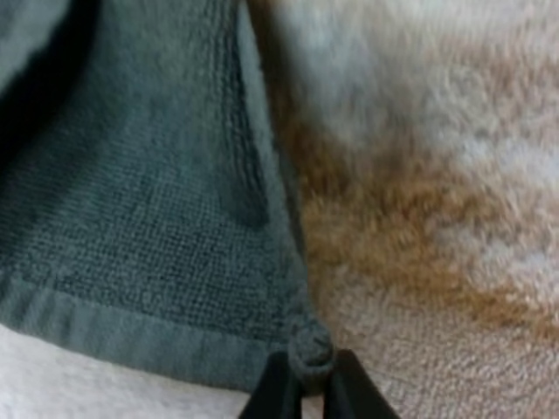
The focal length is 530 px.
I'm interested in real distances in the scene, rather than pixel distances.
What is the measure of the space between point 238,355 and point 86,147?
0.076m

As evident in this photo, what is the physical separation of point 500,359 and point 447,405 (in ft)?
0.080

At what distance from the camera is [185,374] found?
152 millimetres

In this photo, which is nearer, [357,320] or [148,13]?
[148,13]

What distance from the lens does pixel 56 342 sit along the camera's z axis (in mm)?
157

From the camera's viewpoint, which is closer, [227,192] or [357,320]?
[227,192]

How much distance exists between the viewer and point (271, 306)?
0.486 ft

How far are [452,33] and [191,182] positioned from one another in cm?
9.4

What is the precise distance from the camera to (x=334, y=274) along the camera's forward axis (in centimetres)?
18.4

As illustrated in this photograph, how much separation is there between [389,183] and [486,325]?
0.189ft

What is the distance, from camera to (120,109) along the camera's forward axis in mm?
158

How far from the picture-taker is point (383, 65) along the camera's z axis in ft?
0.567

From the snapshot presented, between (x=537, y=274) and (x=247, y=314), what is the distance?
9.7 centimetres

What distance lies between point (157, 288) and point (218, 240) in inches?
0.88

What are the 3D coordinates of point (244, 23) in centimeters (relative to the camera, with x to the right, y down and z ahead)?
(-1.1, -5.0, 13.7)

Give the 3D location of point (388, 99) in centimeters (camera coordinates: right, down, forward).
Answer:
(3.3, -3.9, 17.4)

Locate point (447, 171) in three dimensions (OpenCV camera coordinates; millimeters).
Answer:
(53, -15, 175)

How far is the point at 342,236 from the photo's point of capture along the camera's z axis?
18.1cm

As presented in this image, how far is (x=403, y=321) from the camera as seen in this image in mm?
183

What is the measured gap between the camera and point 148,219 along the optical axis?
154 mm
